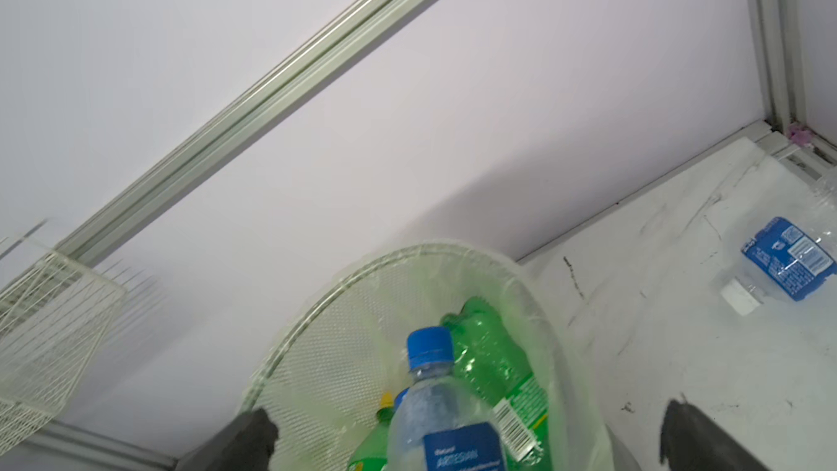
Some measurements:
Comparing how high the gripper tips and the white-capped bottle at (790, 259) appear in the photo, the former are lower.
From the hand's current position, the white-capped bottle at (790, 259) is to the right.
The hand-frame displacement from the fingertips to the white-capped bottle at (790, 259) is 31.0 cm right, 14.3 cm down and 26.9 cm forward.
